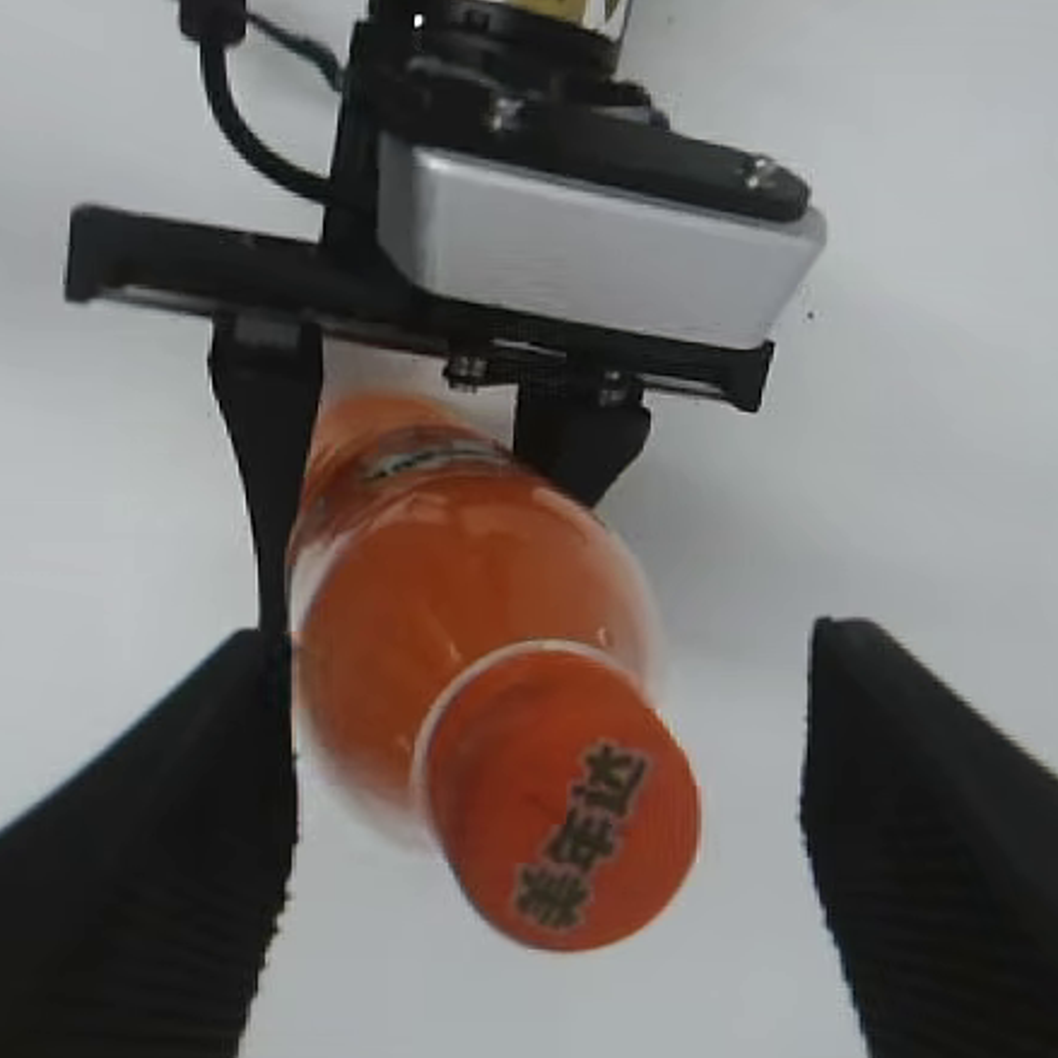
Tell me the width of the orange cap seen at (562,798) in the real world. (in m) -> The orange cap seen at (562,798) measures 0.029 m across.
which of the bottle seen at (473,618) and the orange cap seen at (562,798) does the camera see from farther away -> Looking at the bottle seen at (473,618) and the orange cap seen at (562,798), the one further back is the bottle.
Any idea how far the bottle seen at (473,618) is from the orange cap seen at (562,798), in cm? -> Between the bottle seen at (473,618) and the orange cap seen at (562,798), the distance is 3.5 cm.
